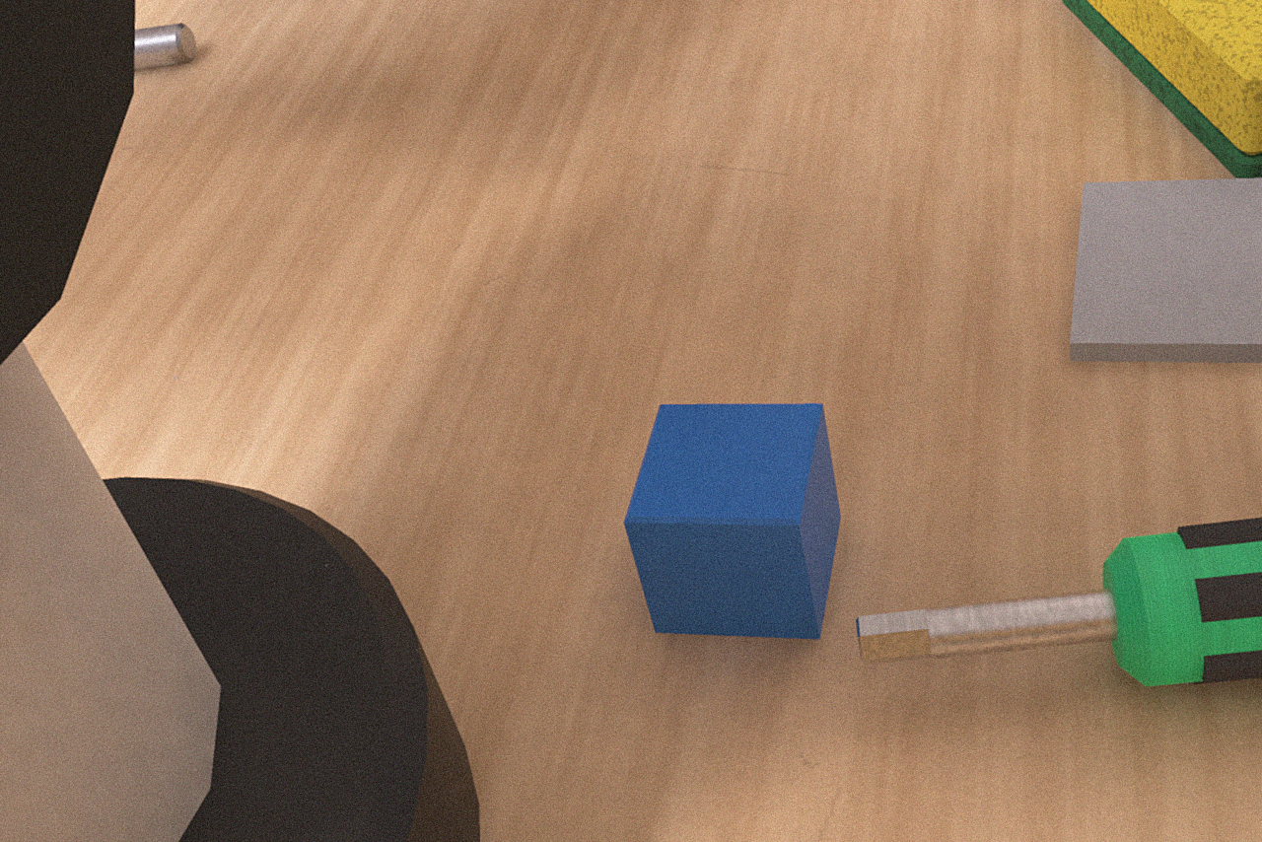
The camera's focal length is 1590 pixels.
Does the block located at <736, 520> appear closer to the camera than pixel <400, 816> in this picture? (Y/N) N
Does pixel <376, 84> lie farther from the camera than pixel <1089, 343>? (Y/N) Y
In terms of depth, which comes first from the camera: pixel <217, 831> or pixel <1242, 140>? pixel <217, 831>
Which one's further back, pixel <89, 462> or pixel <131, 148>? pixel <131, 148>
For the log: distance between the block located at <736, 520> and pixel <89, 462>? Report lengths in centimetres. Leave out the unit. 9.1
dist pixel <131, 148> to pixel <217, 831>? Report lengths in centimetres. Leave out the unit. 26.5
